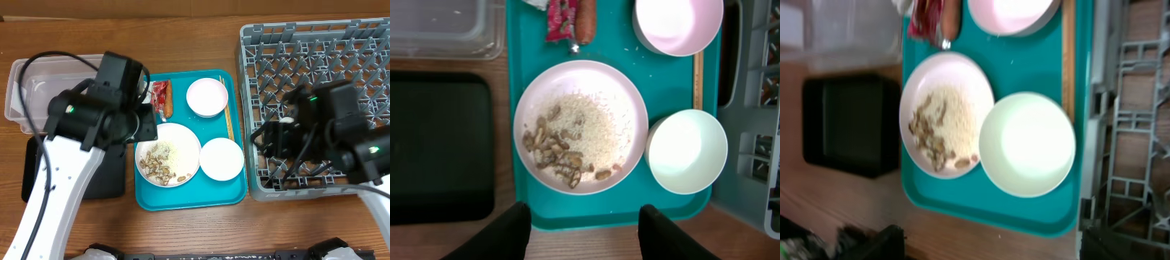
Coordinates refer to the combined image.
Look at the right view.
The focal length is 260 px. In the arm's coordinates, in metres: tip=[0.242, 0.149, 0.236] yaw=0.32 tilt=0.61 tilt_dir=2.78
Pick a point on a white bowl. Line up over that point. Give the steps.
White bowl: pixel (1027, 145)
Where the gripper would land: (1090, 163)
Gap right in the image ≈ -0.078 m
Gap up in the image ≈ 0.020 m
Image right, in the arm's axes = (cos(yaw), sin(yaw)) = (cos(0.32), sin(0.32)) = (0.949, 0.315)
Image up, in the arm's axes = (-sin(yaw), cos(yaw)) = (-0.315, 0.949)
Move = gap right * image right + gap up * image up = -0.078 * (0.949, 0.315) + 0.020 * (-0.315, 0.949) = (-0.080, -0.006) m
Target = tip + move = (0.242, 0.149) + (-0.080, -0.006) = (0.162, 0.143) m
Distance to move = sqrt((-0.080)^2 + (-0.006)^2) = 0.080 m
Lined up already (within 0.02 m)? 0.080 >= 0.02, so no
